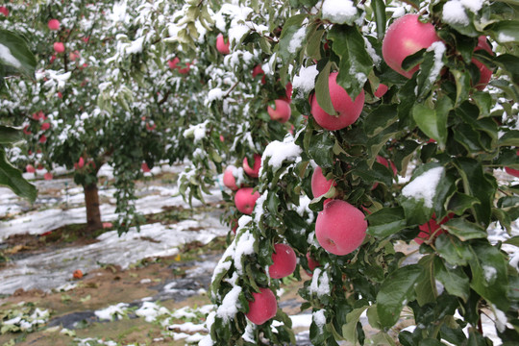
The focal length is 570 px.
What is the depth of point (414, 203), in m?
0.71
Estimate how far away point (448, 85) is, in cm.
73.0
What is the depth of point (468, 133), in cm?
72.0
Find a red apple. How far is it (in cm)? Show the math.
Position in the image: (407, 41)
Opposite edges: (388, 65), (421, 22)
Size in the image = √((421 - 388)² + (65 - 22)²) = 54 px
True size ≈ 7.7 cm
Distance from the camera = focal length × true size / size in the image = 570 × 7.7 / 54 = 81.3 cm
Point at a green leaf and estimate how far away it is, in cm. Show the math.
Position in the image: (351, 58)
Opposite edges: (343, 25), (358, 94)
Size in the image = √((358 - 343)² + (94 - 25)²) = 71 px
True size ≈ 9.5 cm
Distance from the camera = focal length × true size / size in the image = 570 × 9.5 / 71 = 76.3 cm
